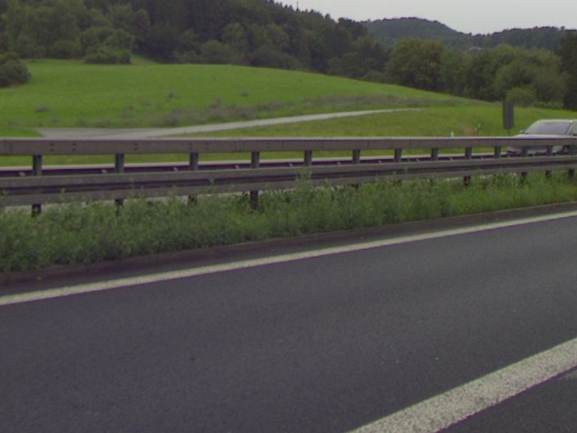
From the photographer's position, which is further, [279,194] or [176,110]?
[176,110]

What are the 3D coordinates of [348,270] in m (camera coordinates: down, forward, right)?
(0.52, 9.44, 0.59)

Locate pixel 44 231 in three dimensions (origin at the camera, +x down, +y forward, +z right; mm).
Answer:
(159, 8885, -2508)

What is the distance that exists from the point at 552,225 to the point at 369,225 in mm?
2914

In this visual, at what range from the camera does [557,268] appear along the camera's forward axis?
993cm

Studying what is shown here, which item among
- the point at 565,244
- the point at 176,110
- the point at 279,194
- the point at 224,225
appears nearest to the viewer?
the point at 224,225

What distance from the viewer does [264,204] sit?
13.0m

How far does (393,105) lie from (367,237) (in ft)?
186

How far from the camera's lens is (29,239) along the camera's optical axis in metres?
8.73

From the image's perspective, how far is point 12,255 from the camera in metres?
8.48

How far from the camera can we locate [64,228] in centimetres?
957

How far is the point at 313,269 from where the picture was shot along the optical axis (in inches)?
372

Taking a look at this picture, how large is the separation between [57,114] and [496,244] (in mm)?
50904

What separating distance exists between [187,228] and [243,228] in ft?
3.56

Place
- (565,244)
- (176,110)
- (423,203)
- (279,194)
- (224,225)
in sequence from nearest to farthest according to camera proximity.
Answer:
(224,225), (565,244), (279,194), (423,203), (176,110)

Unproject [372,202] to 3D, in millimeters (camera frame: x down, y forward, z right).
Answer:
(-222, 13540, 1215)

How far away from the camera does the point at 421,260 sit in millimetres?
10241

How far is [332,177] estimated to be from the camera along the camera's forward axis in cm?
1412

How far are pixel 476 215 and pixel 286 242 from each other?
5168mm

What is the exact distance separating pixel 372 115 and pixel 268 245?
44895 millimetres

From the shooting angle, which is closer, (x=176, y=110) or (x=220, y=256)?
(x=220, y=256)

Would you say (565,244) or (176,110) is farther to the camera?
(176,110)

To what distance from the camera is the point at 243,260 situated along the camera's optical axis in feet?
32.1
